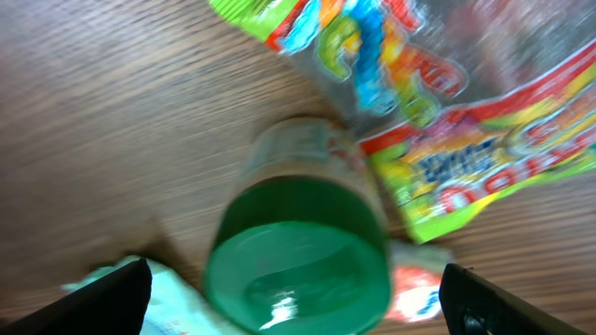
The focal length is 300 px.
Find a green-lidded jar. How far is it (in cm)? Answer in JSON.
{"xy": [296, 274], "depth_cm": 10.1}
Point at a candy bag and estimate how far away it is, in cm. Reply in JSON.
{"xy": [453, 78], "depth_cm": 11.6}
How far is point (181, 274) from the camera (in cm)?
23.1
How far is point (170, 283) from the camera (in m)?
0.211
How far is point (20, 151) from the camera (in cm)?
18.4
